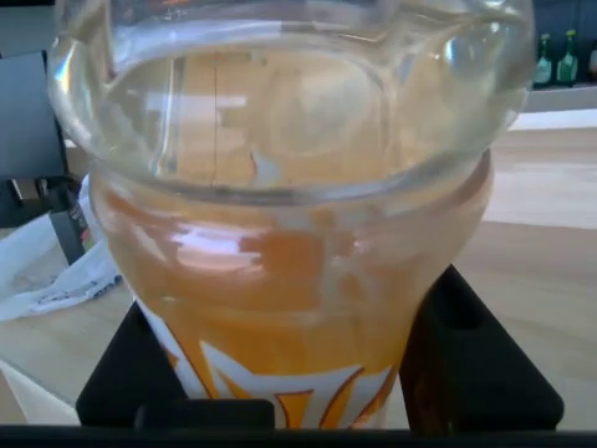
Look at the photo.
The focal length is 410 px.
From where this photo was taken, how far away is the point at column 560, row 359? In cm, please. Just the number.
36.0

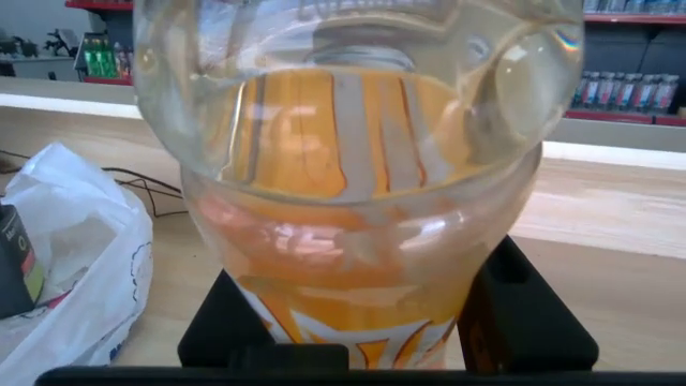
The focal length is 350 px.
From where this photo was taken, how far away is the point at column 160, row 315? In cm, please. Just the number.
37.9

